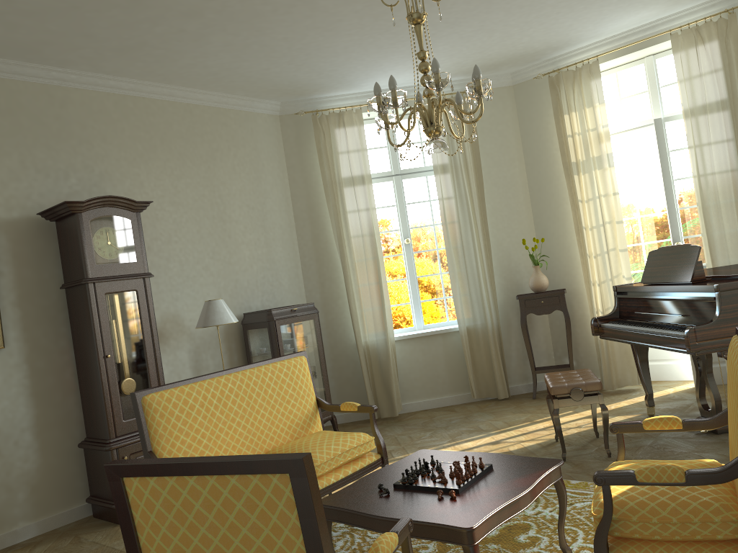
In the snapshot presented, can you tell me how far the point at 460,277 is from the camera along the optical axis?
23.3 feet

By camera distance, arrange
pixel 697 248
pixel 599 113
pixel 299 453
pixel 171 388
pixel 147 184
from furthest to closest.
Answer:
pixel 599 113, pixel 147 184, pixel 697 248, pixel 171 388, pixel 299 453

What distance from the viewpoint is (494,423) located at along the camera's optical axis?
19.9 ft

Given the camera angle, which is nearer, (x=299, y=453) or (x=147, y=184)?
(x=299, y=453)

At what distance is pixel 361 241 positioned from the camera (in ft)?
22.9

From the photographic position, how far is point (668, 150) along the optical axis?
6.33 meters

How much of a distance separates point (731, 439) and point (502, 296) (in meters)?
4.81

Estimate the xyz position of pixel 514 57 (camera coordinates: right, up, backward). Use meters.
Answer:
(1.53, 2.29, -6.68)

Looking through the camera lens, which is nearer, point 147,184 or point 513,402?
point 147,184

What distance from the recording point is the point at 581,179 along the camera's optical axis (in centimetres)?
674

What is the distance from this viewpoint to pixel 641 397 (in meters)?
6.22

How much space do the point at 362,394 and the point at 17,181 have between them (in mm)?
3993

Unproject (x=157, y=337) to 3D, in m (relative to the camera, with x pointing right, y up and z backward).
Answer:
(-1.70, -0.49, -5.15)

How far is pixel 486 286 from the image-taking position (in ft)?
23.1

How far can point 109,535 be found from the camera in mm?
4519

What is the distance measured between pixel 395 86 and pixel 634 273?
15.5ft

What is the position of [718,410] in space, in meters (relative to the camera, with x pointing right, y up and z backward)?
(2.61, -1.00, -4.76)

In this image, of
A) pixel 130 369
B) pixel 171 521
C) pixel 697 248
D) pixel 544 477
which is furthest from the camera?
pixel 130 369

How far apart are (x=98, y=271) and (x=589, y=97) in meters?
4.99

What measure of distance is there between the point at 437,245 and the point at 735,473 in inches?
217

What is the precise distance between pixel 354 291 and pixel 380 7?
3052 mm

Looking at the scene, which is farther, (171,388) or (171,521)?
(171,388)

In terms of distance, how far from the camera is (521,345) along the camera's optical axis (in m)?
7.26
